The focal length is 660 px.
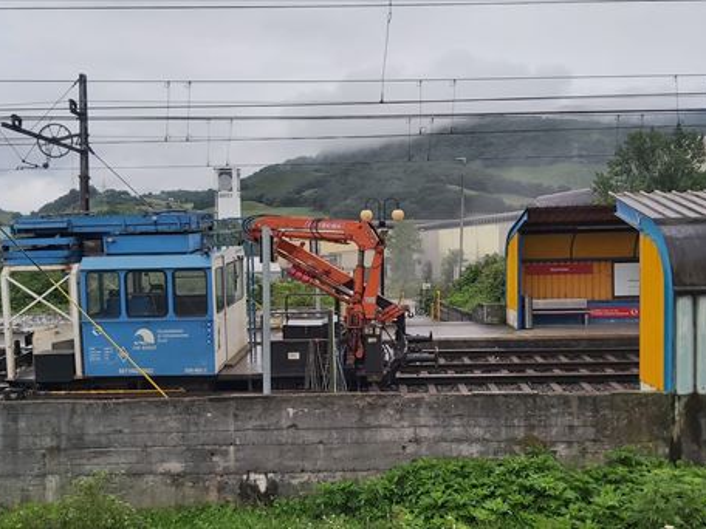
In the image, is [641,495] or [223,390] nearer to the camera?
[641,495]

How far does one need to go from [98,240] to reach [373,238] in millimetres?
4869

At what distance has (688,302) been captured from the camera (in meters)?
9.91

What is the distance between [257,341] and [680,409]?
7.94m

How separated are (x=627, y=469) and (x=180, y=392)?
275 inches

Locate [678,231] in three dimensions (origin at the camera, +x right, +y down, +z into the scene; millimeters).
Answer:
(5058, -517, 10385)

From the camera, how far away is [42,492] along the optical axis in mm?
9809

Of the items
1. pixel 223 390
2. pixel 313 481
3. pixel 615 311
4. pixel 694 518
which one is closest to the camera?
pixel 694 518

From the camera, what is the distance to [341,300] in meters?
12.5

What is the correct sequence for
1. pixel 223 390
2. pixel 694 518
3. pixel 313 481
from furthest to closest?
pixel 223 390
pixel 313 481
pixel 694 518

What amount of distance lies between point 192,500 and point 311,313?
5.15 meters

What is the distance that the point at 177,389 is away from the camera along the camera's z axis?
11171 millimetres

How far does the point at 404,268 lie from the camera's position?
55175 mm

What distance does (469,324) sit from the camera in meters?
20.3

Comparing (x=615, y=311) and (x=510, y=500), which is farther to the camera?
(x=615, y=311)

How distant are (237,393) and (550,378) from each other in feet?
20.7

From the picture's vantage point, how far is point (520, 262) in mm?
17706

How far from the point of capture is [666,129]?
41.1 m

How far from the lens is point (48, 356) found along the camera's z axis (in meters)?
10.8

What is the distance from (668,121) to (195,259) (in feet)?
210

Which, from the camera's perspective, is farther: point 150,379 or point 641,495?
point 150,379

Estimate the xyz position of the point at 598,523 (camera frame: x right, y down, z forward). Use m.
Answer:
(2.83, 3.00, 7.70)

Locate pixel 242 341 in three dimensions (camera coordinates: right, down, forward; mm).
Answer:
(-2244, 1552, 13229)
